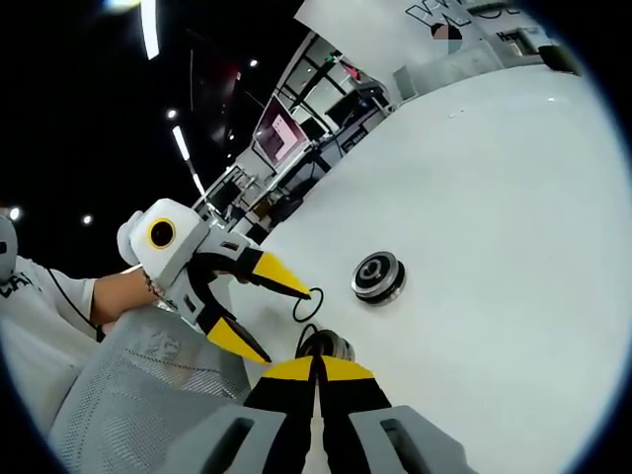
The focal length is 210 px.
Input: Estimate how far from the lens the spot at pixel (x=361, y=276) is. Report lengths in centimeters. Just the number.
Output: 16.1
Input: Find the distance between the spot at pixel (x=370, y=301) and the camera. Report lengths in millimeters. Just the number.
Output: 153
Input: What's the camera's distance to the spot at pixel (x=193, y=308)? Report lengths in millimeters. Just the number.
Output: 153
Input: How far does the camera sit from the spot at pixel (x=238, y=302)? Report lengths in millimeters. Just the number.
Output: 396
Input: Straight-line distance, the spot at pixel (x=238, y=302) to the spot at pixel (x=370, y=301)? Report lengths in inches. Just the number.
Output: 12.7
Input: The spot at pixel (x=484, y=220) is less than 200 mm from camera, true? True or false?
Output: True
